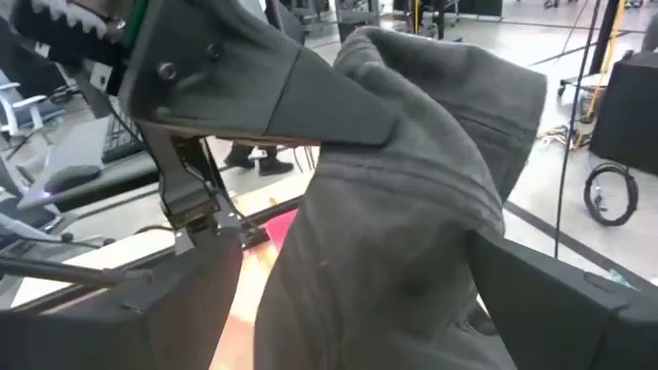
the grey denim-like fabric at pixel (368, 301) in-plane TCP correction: right: 0.3 cm, down: 1.6 cm
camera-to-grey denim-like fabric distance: 10.6 cm
